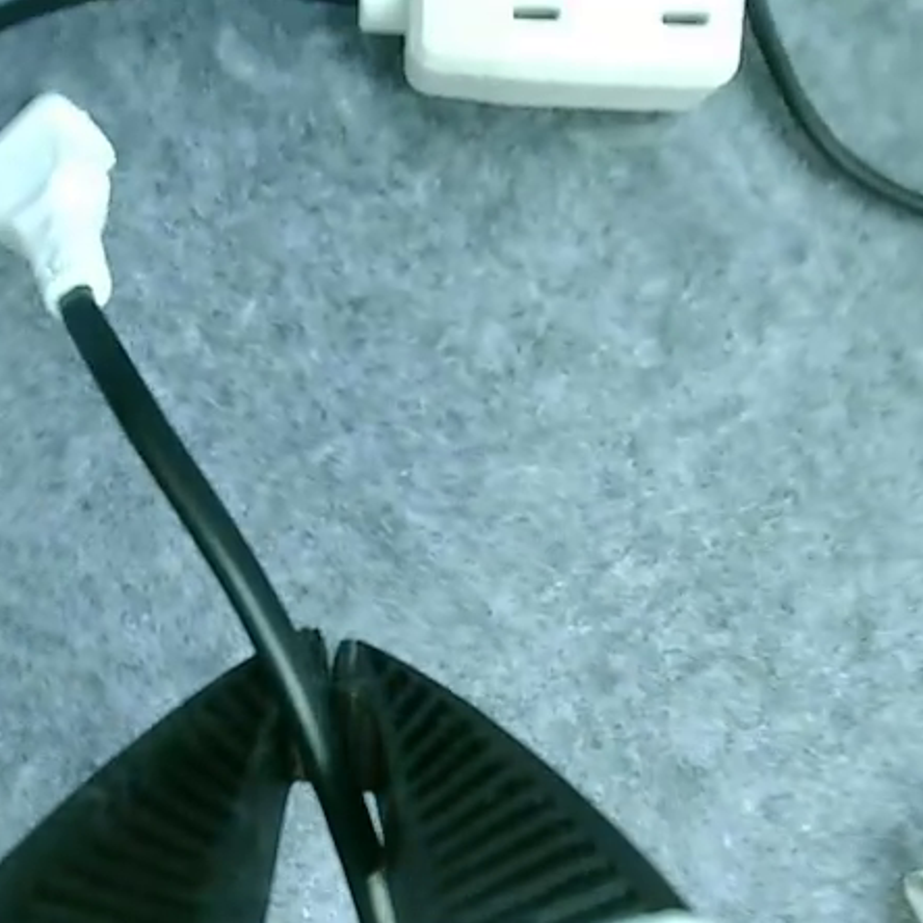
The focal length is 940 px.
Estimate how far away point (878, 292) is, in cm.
17.1
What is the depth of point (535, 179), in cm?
16.2
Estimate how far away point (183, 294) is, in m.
0.168
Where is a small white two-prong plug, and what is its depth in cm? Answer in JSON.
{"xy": [36, 190], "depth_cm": 13.4}
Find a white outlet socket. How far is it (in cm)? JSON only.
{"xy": [572, 34], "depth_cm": 13.7}
